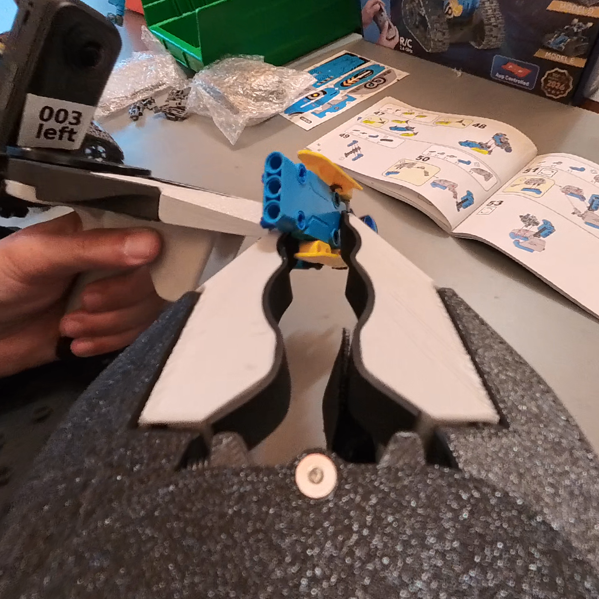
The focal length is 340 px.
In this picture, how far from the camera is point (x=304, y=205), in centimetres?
Approximately 11.4 cm
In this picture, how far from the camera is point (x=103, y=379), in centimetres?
Approximately 7.6 cm
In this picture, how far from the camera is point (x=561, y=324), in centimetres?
Approximately 21.2 cm
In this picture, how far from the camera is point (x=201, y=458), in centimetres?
Approximately 6.9 cm
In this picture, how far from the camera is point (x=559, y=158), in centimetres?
Approximately 26.5 cm
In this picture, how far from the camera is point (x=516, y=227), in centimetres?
Approximately 23.8 cm
